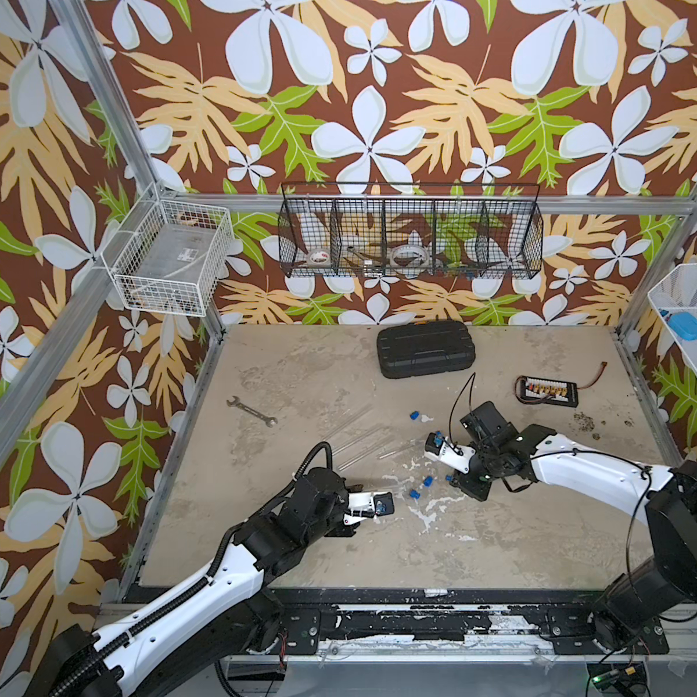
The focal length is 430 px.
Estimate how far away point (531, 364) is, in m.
1.151
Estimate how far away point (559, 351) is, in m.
1.182
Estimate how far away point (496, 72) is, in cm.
76.3
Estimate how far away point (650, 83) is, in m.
0.788
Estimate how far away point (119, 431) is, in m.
0.830
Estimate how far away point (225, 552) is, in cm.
55.6
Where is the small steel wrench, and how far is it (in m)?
(235, 401), 1.076 m
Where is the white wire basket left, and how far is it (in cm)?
(168, 254), 87.0 cm
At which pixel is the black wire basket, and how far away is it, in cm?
(357, 230), 101.8 cm
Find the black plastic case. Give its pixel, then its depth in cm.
(418, 348), 110.2 cm
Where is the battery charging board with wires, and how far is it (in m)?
(530, 388), 1.079 m
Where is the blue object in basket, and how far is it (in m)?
(688, 327), 0.872 m
